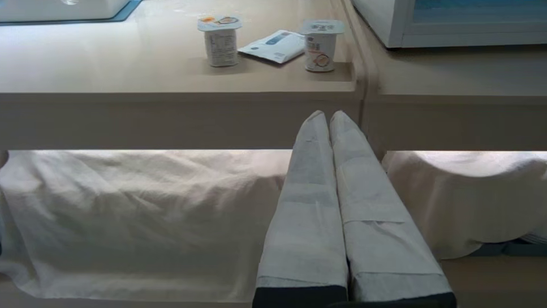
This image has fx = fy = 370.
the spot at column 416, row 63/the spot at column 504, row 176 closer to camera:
The spot at column 416, row 63.
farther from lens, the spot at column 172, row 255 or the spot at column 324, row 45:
The spot at column 172, row 255.
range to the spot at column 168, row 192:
80.6 centimetres.
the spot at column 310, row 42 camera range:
50.7 centimetres.
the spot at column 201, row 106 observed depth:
51.2 centimetres.
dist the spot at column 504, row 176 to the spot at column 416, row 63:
35.4 centimetres.
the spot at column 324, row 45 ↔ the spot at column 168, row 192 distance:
48.1 centimetres.
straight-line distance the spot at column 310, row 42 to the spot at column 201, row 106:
17.5 centimetres.
